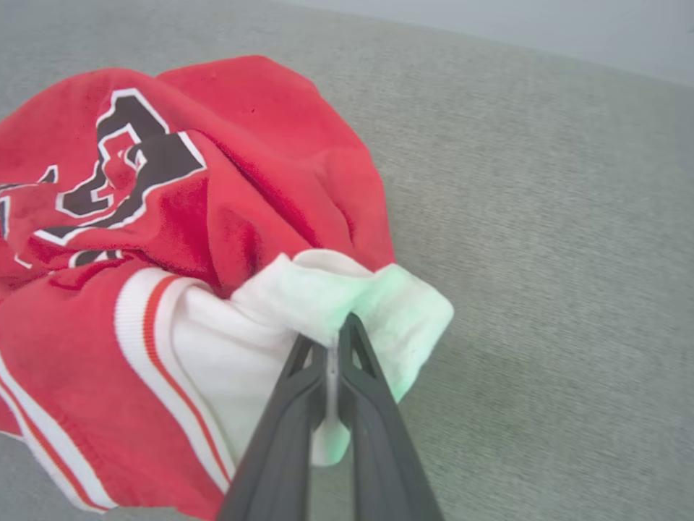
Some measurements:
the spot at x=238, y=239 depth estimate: 129 mm
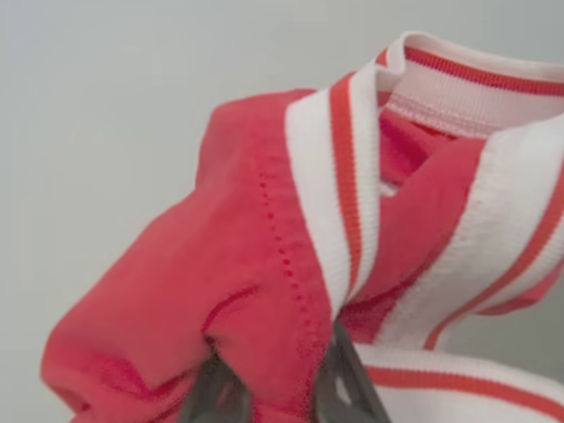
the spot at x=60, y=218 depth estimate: 458 mm
